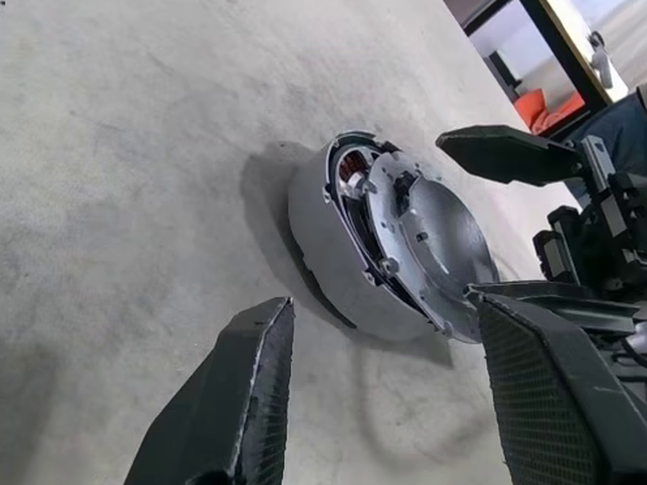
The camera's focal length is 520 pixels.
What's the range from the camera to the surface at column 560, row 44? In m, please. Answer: Around 1.346 m.
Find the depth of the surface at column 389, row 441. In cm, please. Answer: That's 16.7 cm.
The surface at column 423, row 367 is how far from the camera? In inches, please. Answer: The camera is 7.9 in from the surface at column 423, row 367.
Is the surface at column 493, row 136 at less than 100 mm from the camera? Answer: no
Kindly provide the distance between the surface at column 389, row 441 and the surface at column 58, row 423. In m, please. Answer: That's roughly 0.106 m.
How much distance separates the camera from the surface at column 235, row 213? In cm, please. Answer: 17.2 cm from the camera.
